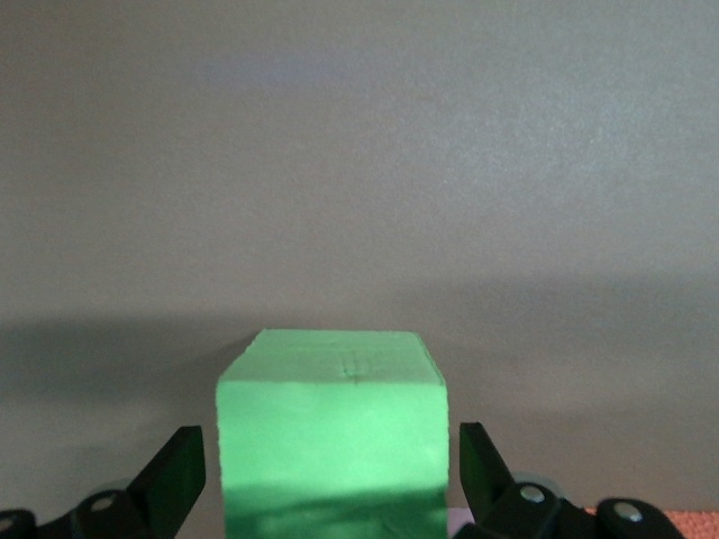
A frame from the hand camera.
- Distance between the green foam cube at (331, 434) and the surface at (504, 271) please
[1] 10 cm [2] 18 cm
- [1] 10 cm
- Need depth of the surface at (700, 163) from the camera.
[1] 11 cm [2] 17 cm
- [2] 17 cm
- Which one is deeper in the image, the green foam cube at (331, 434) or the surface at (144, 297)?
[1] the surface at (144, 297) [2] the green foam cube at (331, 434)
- [1] the surface at (144, 297)
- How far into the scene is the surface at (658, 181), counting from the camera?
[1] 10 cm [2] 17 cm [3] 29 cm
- [2] 17 cm
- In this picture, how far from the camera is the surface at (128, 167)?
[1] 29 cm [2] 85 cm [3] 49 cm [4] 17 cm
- [4] 17 cm
